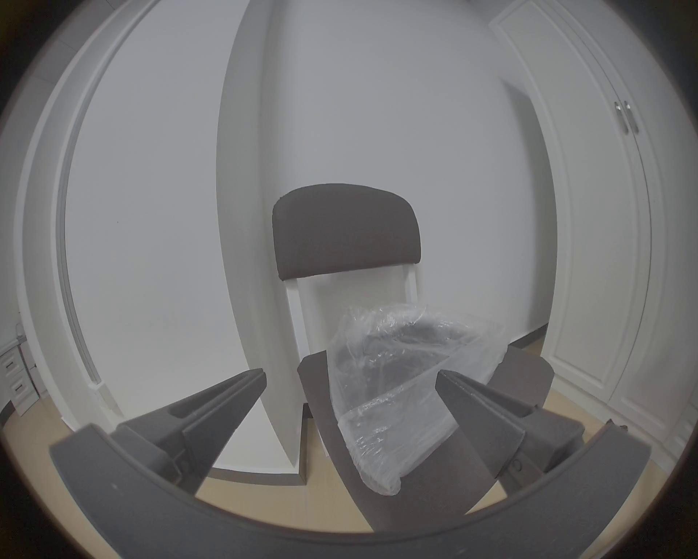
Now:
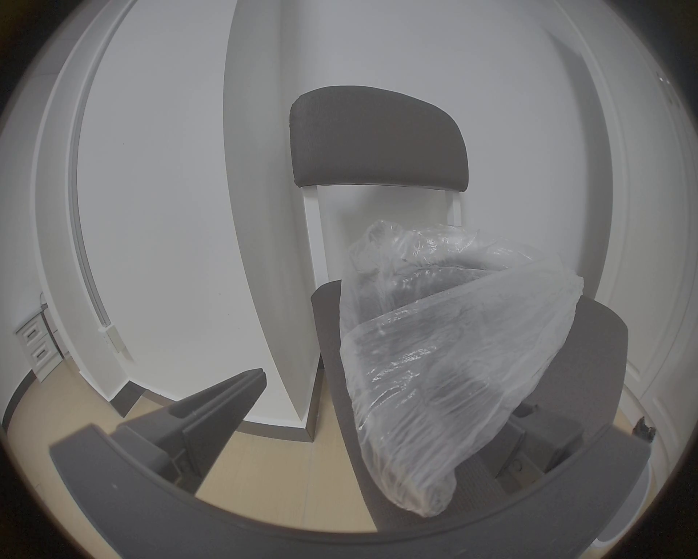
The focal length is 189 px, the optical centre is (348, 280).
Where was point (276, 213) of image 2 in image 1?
[261, 292]
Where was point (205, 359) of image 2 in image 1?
hidden
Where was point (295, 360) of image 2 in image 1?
[284, 415]
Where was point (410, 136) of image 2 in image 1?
[372, 227]
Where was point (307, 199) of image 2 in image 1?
[289, 289]
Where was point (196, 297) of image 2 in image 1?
[200, 372]
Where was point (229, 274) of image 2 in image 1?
[231, 357]
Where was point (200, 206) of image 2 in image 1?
[203, 303]
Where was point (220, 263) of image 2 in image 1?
[223, 348]
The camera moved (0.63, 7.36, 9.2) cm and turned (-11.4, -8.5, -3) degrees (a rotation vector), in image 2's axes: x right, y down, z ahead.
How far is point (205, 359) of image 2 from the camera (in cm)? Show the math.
In image 1: hidden, so can't triangulate
Estimated depth ≈ 31.6 cm
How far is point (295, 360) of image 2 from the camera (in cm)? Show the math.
In image 1: (284, 415)
Lens distortion: too large to triangulate
Estimated depth ≈ 41.0 cm
